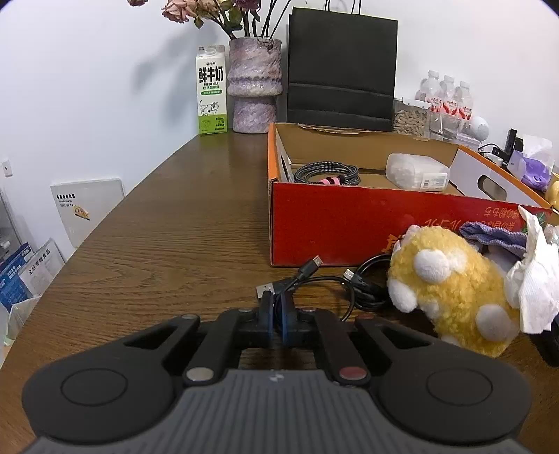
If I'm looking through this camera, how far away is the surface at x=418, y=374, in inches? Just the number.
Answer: 2.1
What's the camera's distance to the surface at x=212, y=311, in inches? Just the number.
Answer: 6.7
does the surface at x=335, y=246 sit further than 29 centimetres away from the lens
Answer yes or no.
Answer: no
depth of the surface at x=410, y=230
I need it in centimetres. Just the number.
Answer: 16.7
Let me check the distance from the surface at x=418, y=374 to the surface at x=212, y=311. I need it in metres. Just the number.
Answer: 0.144
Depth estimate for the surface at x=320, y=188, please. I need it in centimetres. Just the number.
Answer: 16.2
